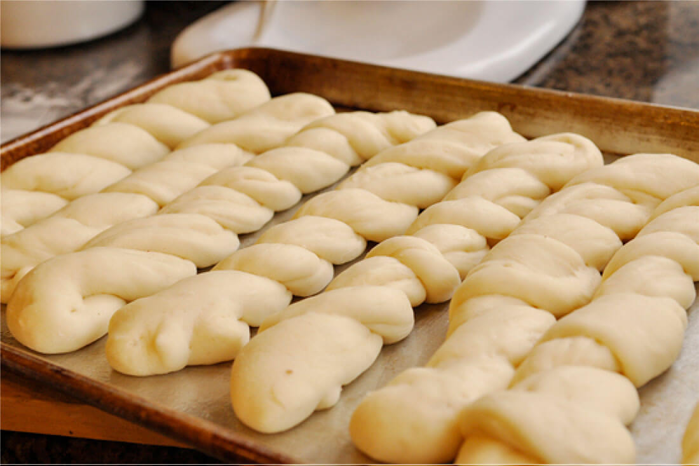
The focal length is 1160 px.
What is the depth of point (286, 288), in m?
0.514
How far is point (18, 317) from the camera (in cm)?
49.3
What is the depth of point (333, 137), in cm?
60.7
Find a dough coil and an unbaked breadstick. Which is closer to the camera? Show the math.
Dough coil: pixel (396, 283), depth ≈ 48.8 cm
Unbaked breadstick: pixel (246, 192), depth ≈ 57.2 cm
Depths: 48.8 < 57.2
Closer to the camera: dough coil
